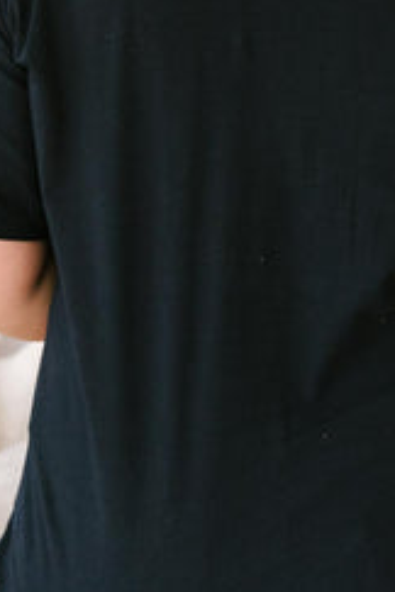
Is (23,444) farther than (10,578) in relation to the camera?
Yes

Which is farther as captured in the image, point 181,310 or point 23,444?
point 23,444

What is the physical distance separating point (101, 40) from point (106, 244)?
0.11 metres

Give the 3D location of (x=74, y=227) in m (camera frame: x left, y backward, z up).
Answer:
(0.07, -0.88, 0.04)

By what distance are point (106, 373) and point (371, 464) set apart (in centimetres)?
15

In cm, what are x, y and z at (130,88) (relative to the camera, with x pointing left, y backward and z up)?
(4, -83, 11)

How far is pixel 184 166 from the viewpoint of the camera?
830 millimetres

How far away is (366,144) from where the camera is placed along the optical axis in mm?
826

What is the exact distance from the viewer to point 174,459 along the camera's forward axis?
0.85 metres

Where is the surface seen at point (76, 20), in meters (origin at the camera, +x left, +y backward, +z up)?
(0.06, -0.83, 0.14)

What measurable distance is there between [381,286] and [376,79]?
11 cm

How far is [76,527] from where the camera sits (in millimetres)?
886

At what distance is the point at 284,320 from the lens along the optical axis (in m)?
0.84

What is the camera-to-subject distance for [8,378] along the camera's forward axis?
87.0 inches

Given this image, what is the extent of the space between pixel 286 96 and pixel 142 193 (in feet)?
0.30

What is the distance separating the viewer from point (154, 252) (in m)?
0.85

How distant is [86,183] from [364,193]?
5.9 inches

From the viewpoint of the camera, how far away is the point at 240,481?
85cm

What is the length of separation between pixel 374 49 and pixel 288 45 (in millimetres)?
45

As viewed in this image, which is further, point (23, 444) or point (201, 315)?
point (23, 444)

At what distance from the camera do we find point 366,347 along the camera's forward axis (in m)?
0.85
